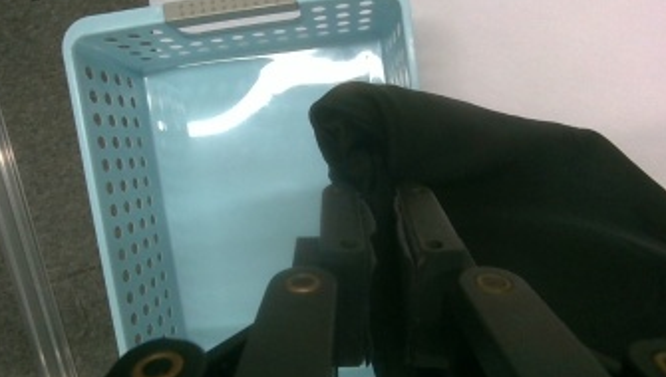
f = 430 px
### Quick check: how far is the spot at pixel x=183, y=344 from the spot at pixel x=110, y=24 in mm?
253 millimeters

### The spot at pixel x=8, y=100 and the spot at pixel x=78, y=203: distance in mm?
289 millimeters

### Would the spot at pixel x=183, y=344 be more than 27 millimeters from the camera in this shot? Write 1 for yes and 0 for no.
1

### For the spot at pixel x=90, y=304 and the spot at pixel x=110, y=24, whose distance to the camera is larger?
The spot at pixel x=90, y=304

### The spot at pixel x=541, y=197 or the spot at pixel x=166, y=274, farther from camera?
The spot at pixel x=166, y=274

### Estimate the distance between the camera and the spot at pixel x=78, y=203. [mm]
1029 millimeters

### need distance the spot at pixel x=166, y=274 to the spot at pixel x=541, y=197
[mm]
275 millimeters

